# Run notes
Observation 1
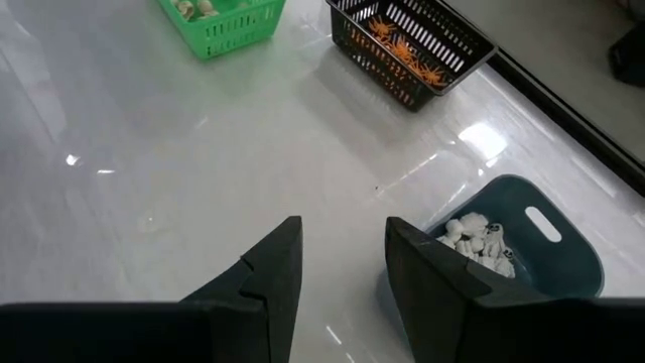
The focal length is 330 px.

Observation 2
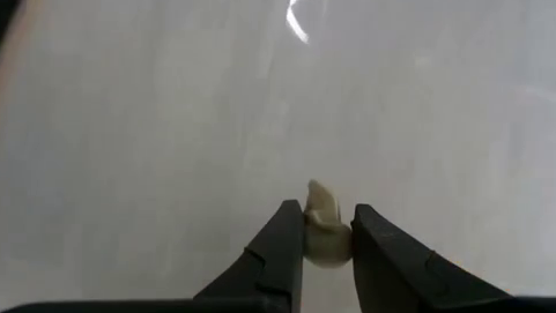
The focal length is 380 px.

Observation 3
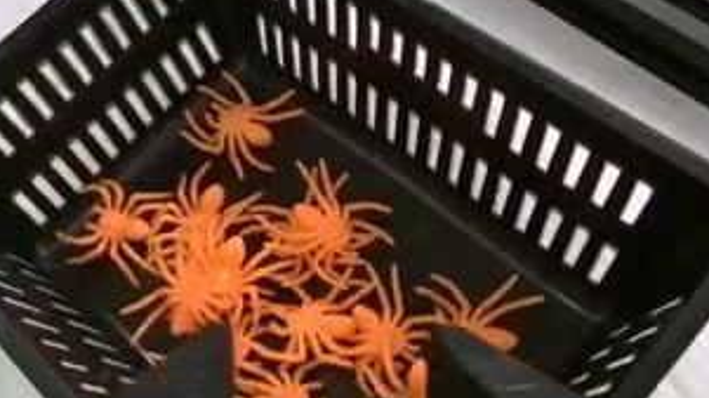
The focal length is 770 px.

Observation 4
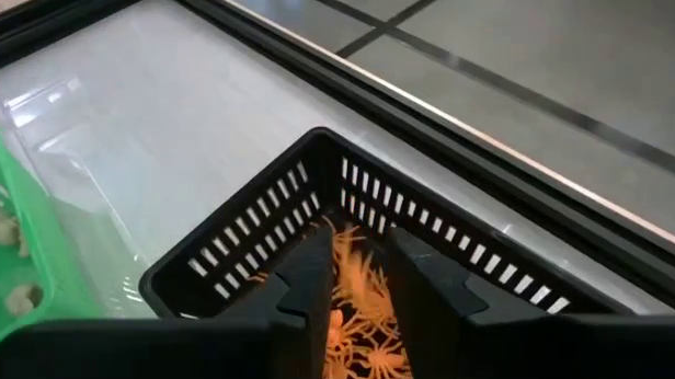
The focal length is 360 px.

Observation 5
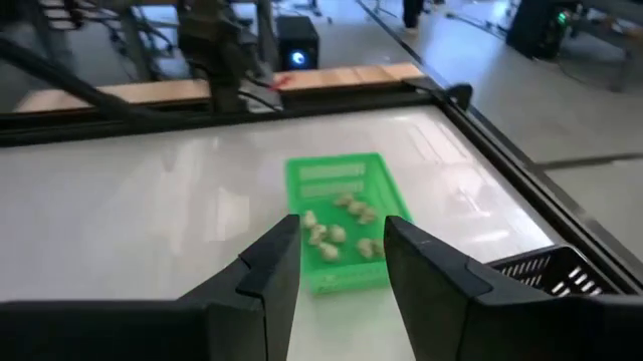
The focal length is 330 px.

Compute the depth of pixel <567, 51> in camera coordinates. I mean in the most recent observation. 297.9 cm.
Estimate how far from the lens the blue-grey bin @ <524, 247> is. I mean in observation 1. 27.7 cm.
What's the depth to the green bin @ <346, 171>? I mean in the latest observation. 38.9 cm.
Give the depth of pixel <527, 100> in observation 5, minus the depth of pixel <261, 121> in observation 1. 196.1 cm.
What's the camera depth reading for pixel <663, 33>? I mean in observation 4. 103.0 cm.
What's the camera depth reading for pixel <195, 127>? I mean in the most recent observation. 52.2 cm.
